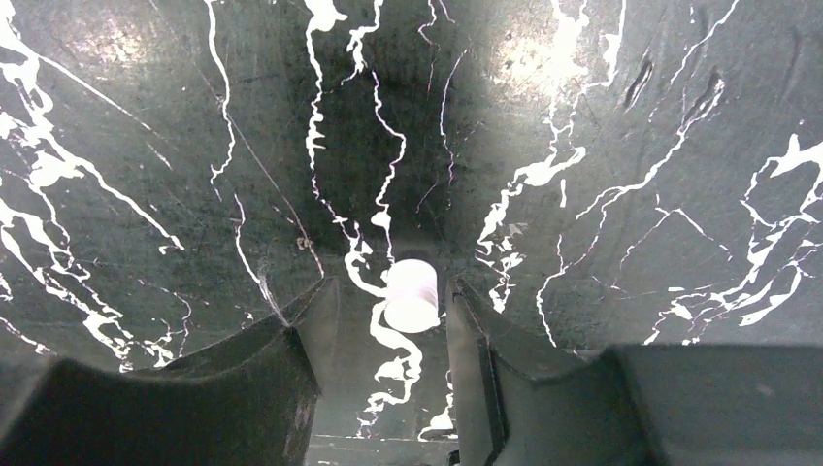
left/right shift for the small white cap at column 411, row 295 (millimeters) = 8 right
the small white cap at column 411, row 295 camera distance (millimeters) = 154
